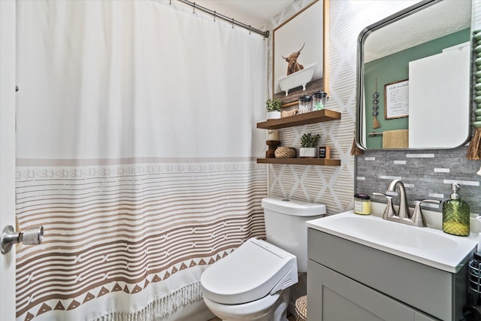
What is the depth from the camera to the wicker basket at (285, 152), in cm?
157.4
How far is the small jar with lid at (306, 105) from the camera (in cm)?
141.8
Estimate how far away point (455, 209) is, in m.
0.841
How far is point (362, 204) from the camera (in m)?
1.135
